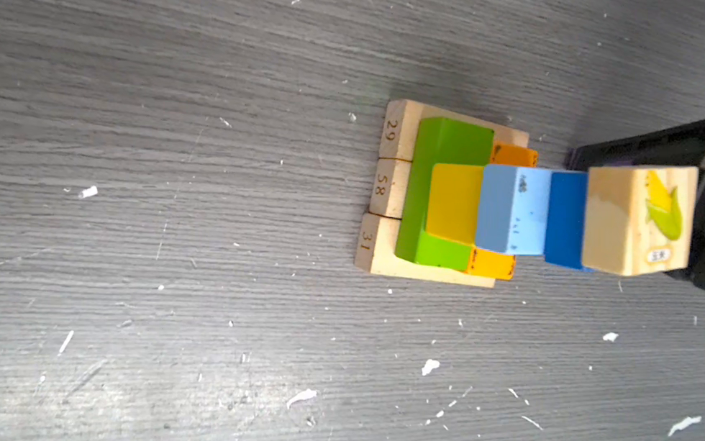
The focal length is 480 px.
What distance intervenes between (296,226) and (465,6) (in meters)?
0.130

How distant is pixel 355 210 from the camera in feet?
0.777

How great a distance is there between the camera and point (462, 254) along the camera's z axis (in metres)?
0.235

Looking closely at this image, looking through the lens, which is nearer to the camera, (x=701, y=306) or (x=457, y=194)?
(x=457, y=194)

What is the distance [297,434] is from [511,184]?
0.145 m

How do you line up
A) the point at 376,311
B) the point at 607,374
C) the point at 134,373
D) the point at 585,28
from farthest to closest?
the point at 607,374 > the point at 585,28 > the point at 376,311 > the point at 134,373

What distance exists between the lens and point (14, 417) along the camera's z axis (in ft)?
0.539

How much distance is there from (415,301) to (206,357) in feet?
0.368

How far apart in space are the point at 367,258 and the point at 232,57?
0.104 metres

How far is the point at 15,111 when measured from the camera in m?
0.153

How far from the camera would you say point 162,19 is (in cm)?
17.8

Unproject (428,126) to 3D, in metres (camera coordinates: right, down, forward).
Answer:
(0.031, -0.038, 0.227)

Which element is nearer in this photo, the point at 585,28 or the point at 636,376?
the point at 585,28

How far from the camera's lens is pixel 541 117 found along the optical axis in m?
0.291

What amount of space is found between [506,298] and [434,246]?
0.090m

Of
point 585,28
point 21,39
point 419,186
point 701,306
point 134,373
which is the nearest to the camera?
point 21,39

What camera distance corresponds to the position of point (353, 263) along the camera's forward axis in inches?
9.44

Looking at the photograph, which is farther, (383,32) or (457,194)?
(383,32)

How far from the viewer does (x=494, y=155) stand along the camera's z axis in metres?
0.238

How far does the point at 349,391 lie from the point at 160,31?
18.0cm

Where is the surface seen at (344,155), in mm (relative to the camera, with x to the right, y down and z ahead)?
(-5, -28, 230)

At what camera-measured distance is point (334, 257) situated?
0.234 m

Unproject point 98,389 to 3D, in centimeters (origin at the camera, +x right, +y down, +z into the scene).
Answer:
(-10.5, 6.6, 18.1)
